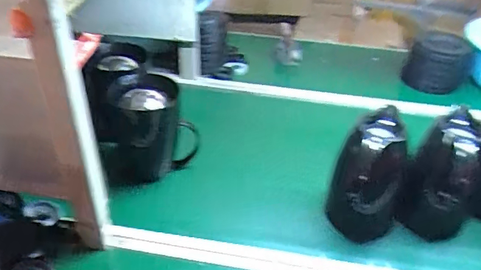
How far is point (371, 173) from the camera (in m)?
0.69
